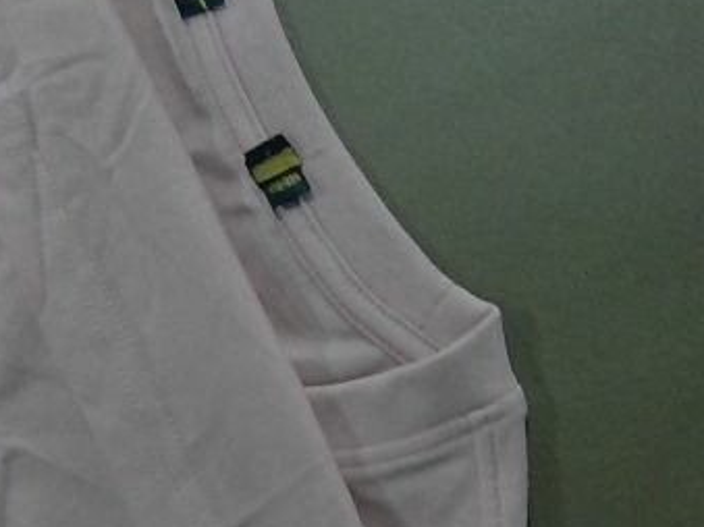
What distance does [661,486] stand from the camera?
22.1cm

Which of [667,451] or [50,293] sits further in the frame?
[50,293]

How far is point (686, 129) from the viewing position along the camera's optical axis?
0.23 metres

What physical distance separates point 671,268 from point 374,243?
7.0 centimetres

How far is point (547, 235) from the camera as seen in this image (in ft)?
0.76

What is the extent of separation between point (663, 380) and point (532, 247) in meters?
0.04

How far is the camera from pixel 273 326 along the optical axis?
24.0cm

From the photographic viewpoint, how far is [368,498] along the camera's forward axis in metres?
0.23

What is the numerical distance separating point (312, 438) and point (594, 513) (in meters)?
0.07

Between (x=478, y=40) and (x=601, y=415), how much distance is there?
0.10 metres

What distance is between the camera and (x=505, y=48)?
0.23m

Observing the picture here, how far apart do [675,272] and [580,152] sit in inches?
1.42

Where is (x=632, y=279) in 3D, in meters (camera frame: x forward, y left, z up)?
(0.226, -0.066, -0.004)

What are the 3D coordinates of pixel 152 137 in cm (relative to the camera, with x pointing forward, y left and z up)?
(24.3, 5.1, 3.2)

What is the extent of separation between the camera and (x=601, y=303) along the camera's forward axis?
0.23 meters

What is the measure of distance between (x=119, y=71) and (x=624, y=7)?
12.7 cm

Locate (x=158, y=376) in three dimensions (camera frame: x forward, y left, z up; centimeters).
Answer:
(23.8, 4.8, -2.8)

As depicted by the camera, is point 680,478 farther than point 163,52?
No

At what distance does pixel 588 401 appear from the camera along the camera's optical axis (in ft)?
0.74

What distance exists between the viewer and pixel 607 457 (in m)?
0.22
